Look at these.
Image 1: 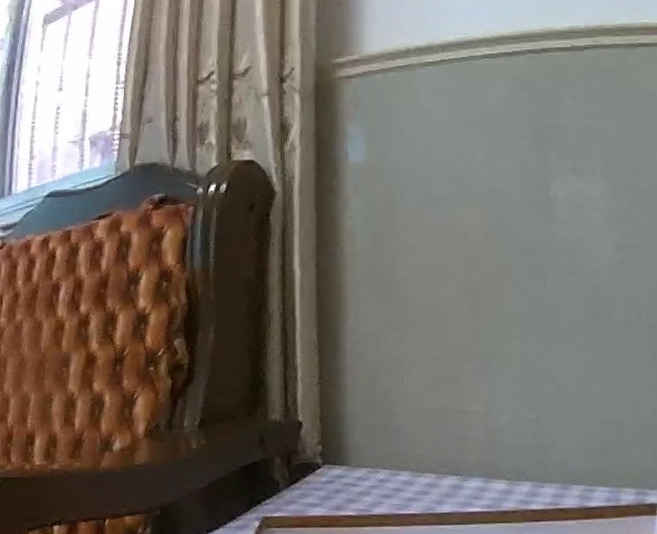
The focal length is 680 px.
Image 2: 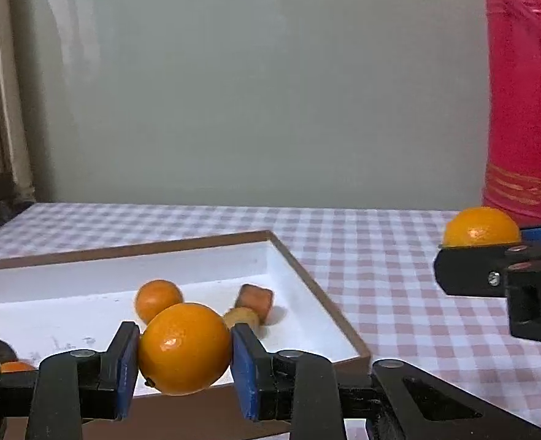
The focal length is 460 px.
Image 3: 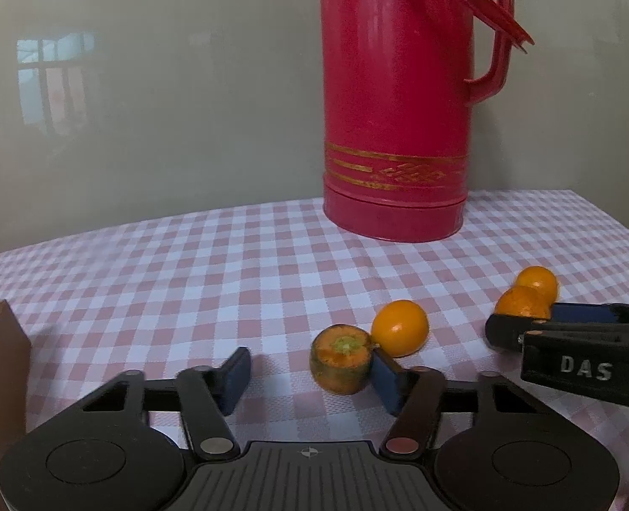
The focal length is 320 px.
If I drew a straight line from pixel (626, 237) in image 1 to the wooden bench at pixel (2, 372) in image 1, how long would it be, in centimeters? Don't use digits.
Eighty-nine centimetres

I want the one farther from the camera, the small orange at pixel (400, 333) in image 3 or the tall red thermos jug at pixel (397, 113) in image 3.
The tall red thermos jug

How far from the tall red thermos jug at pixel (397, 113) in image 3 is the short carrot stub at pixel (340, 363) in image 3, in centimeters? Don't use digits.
Twenty centimetres

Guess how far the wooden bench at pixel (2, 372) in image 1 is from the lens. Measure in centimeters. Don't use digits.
Ninety-four centimetres

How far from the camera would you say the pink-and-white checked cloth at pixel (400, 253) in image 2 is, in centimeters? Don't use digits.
Forty-nine centimetres

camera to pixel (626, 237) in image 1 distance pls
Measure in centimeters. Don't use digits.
Seventy-four centimetres

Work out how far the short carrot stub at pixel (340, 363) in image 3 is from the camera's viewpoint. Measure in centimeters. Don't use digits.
Fourteen centimetres

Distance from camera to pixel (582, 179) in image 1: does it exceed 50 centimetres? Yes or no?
Yes

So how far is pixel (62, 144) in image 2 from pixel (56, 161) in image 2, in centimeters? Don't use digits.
Three centimetres

